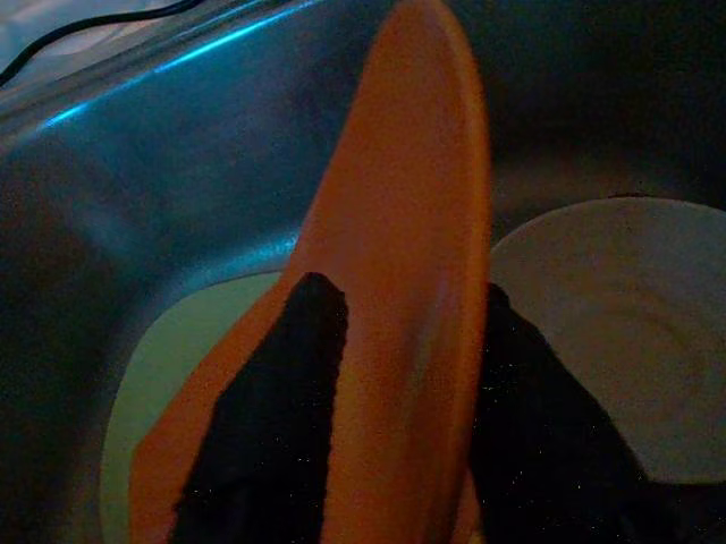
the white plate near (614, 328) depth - 228mm
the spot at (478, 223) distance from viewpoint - 74mm
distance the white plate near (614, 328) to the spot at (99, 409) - 314mm
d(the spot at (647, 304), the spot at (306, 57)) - 228mm
